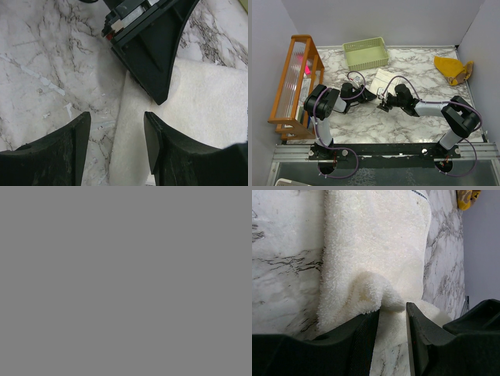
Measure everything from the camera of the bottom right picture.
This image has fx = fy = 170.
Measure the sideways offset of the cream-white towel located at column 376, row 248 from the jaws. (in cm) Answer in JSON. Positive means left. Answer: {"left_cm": 1.2}
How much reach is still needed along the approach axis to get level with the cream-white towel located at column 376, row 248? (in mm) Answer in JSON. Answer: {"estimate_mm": 36}
